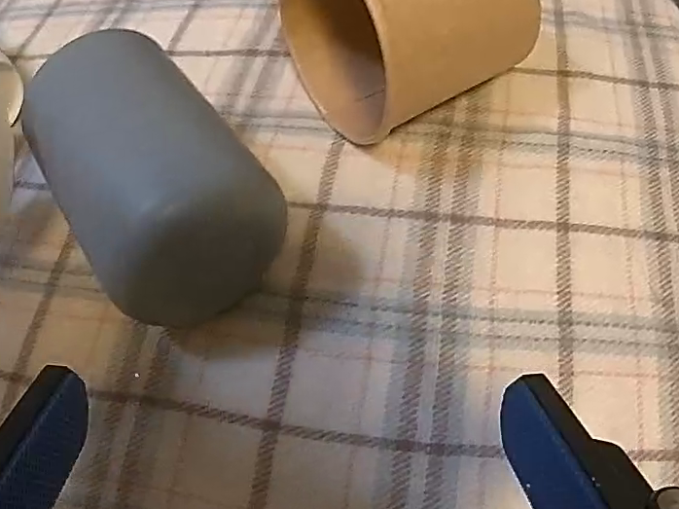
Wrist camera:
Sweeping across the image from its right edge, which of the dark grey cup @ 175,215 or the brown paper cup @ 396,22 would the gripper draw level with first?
The brown paper cup.
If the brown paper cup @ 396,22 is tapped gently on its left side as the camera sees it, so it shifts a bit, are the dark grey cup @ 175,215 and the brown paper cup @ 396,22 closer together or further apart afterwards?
Further apart.
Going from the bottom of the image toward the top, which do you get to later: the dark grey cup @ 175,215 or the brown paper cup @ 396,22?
The brown paper cup.
